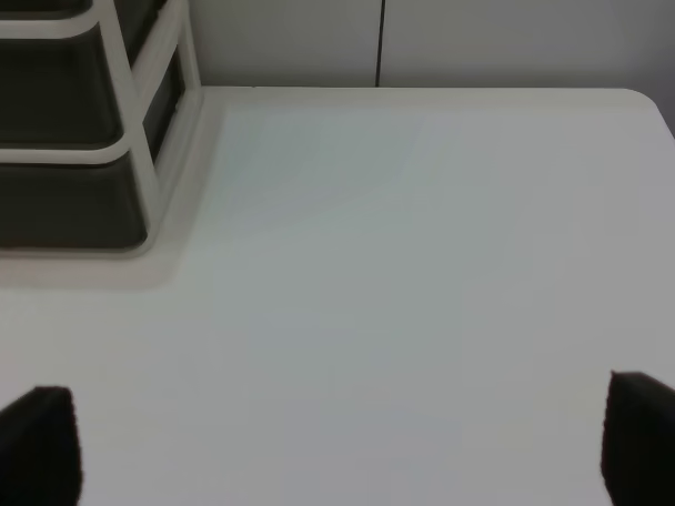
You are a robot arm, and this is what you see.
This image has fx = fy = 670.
What forward advance puts the fingertips level with the drawer at [27, 206]? Give it in centimeters. Reply in plain English. Ignoring sideways offset, the drawer at [27, 206] is ahead of the fingertips along the tool axis by 34.9 centimetres.
You're trying to reach the drawer at [27, 206]. Move left or right? Reply in plain English. The drawer at [27, 206] is positioned to the gripper's left.
